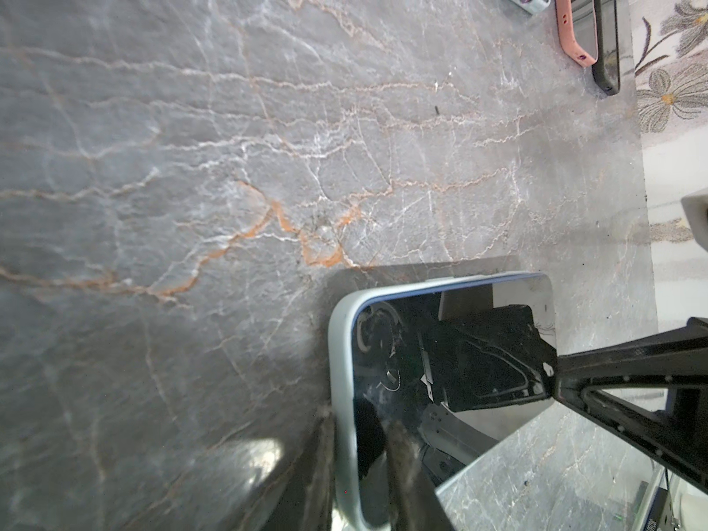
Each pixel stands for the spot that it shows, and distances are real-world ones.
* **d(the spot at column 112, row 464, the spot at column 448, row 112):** 0.177m.
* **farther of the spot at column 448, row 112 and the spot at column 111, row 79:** The spot at column 448, row 112.
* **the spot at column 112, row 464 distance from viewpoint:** 0.067m.
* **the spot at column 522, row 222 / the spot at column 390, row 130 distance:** 0.123m.
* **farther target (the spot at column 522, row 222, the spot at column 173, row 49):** The spot at column 522, row 222.
